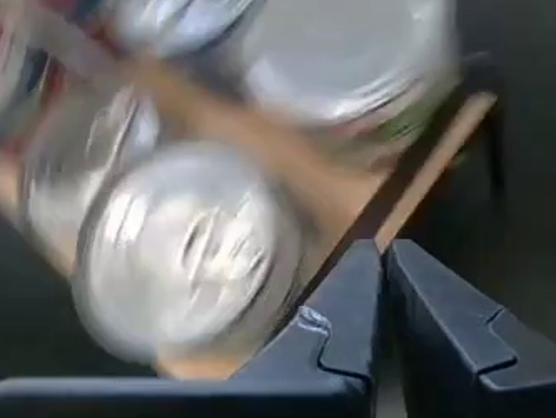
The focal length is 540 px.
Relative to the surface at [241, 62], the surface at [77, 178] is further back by 10 centimeters.
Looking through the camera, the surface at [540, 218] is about 36 centimeters away.
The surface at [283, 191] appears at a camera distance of 22 centimeters.
